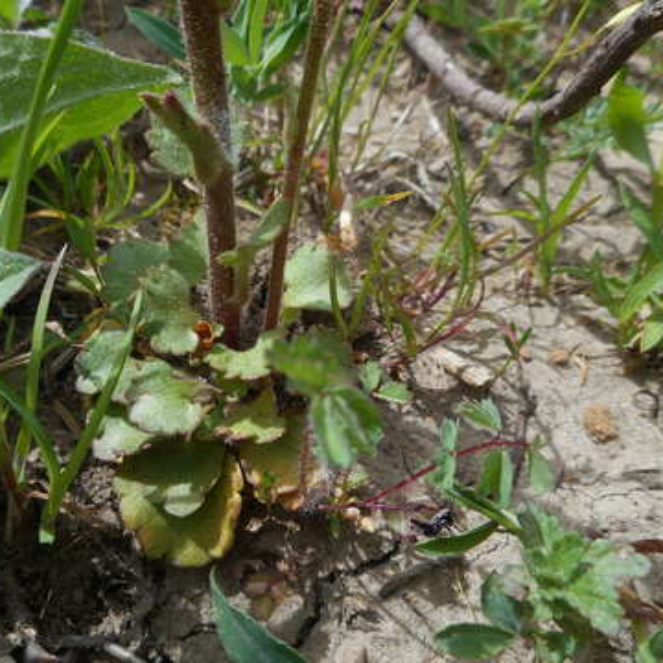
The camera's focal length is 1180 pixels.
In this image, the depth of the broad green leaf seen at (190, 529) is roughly 0.20 m.
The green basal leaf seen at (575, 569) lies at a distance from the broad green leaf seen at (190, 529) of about 0.06 m.
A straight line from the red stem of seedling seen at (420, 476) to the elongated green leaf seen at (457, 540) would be 0.02 m long.
